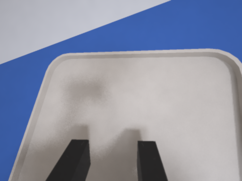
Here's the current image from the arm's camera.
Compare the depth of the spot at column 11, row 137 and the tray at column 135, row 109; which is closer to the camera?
The tray at column 135, row 109, by the look of it.
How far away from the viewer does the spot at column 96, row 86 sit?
Maybe 16.6 cm.
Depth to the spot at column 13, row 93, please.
Its depth is about 20.6 cm.
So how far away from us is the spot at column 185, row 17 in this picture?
I'd say 16.7 cm.
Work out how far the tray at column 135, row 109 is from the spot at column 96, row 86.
5.5 cm or so.
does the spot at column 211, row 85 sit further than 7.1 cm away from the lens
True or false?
true
